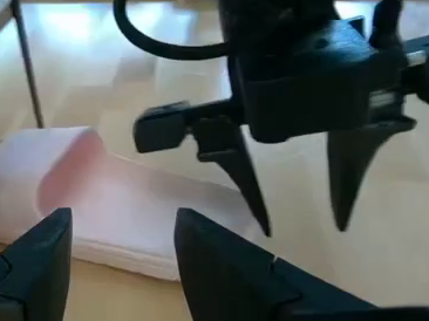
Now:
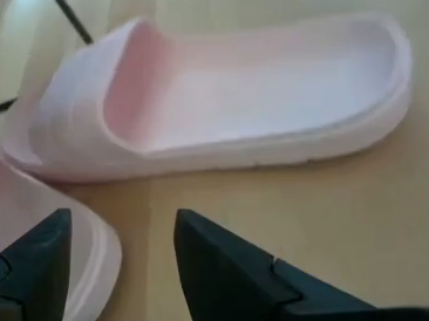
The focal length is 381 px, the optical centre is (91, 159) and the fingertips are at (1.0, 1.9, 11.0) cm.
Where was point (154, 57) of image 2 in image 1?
[87, 160]
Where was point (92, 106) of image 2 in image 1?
[32, 181]
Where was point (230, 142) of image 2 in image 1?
[126, 248]
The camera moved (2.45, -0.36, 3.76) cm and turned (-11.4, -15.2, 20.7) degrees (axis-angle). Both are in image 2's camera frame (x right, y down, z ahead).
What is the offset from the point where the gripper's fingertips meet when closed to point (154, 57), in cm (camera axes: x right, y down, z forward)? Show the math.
Same point in image 1: (87, 160)
Lens distortion: small
With the camera's turn undone = (87, 160) rotated by (11.4, 15.2, -20.7) degrees = (176, 66)
Shift in x = 176 - 154 = 22 px
Pixels from centre = 176 - 91 = 85 px
Depth = (focal length × move right - pixels from centre × move ahead) / shift = (381 × 2.45 - 85 × 3.76) / 22 = (933.45 - 319.6) / 22 = 613.85 / 22 = 27.9 cm
Right of the camera = (x - centre x) × depth / focal length = (154 - 91) × 27.9 / 381 = 4.6 cm
Down from the camera = (y - centre y) × depth / focal length = (57 - 159) × 27.9 / 381 = -7.5 cm
Offset = (right, down, depth) - fingertips = (4.6, -7.5, 27.9) - (1.0, 1.9, 11.0) = (3.6, -9.4, 16.9) cm
Would the fingertips close on that exact spot? no
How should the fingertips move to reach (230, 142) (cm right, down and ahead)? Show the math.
Same point in image 1: (126, 248)
Lens distortion: small
With the camera's turn undone = (126, 248) rotated by (11.4, 15.2, -20.7) degrees = (247, 138)
Shift in x = 247 - 230 = 17 px
Pixels from centre = 247 - 91 = 156 px
Depth = (focal length × move right - pixels from centre × move ahead) / shift = (381 × 2.45 - 156 × 3.76) / 17 = (933.45 - 586.56) / 17 = 346.89 / 17 = 20.4 cm
Right of the camera = (x - centre x) × depth / focal length = (230 - 91) × 20.4 / 381 = 7.4 cm
Down from the camera = (y - centre y) × depth / focal length = (142 - 159) × 20.4 / 381 = -0.9 cm
Offset = (right, down, depth) - fingertips = (7.4, -0.9, 20.4) - (1.0, 1.9, 11.0) = (6.4, -2.8, 9.4) cm
Would the fingertips close on that exact spot? no
